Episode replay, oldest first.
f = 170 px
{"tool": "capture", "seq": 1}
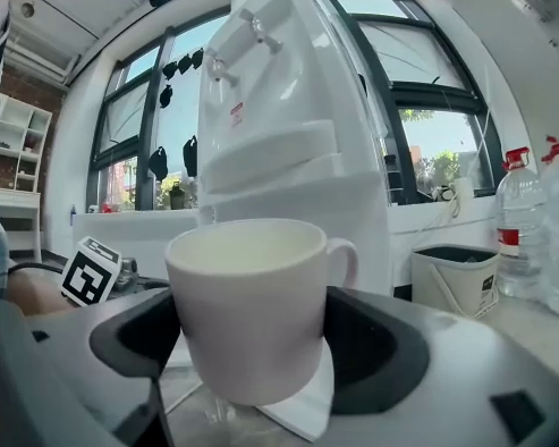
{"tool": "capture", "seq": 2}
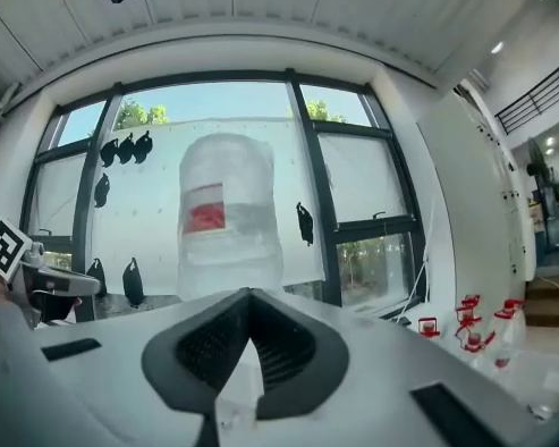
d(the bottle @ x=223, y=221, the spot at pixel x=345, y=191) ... 43.5 inches
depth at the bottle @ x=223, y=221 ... 13.0 inches
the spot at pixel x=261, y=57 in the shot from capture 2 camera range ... 43.9 inches
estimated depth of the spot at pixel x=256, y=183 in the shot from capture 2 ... 14.9 inches
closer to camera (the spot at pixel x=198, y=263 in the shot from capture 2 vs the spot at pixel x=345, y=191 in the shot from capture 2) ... the spot at pixel x=198, y=263 in the shot from capture 2
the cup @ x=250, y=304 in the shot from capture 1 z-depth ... 2.1 inches
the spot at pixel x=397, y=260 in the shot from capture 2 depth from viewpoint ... 53.3 inches
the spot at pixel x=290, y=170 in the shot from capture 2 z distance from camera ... 47.4 inches
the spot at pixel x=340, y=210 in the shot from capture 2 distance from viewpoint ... 47.0 inches
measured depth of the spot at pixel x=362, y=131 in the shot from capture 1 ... 5.2 inches
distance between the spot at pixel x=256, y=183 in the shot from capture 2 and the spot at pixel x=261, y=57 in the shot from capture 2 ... 61.5 inches
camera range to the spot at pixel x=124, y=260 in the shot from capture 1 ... 7.3 inches
